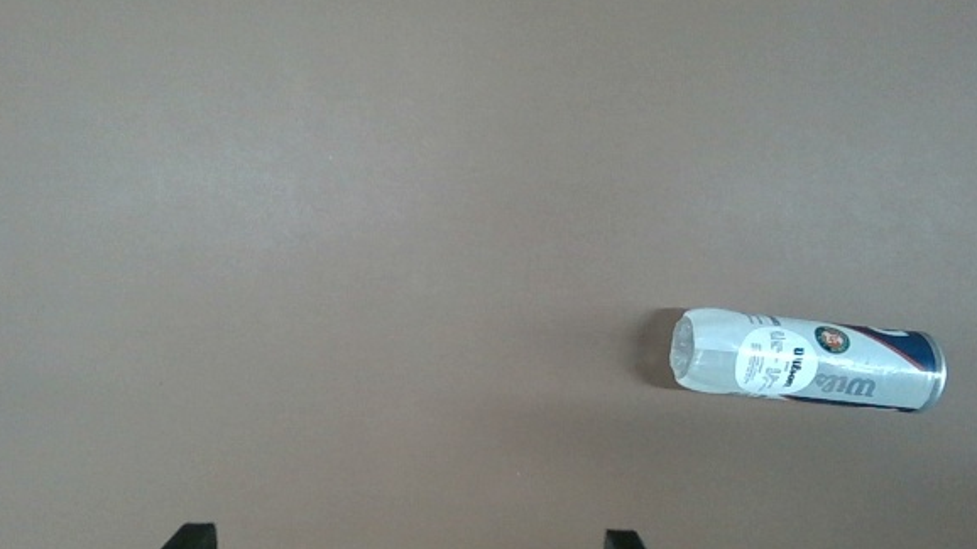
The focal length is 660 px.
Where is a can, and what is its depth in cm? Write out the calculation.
Position in the image: (724, 350)
Endpoints: (672, 347), (945, 372)
Apparent size = sqrt((945 - 672)**2 + (372 - 347)**2) = 274 px
Actual size ~ 22.7 cm
Distance from the camera = focal length * actual size / apparent size = 660 * 22.7 / 274 = 54.7 cm
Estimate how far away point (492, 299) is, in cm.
62.0
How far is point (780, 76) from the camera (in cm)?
59.6
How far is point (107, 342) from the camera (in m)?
0.626
